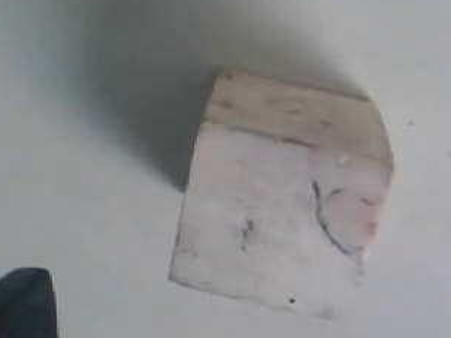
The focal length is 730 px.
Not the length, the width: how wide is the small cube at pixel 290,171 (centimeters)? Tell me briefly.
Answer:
Maybe 3.9 cm.
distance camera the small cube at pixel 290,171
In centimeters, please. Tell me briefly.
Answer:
I'd say 14.9 cm.
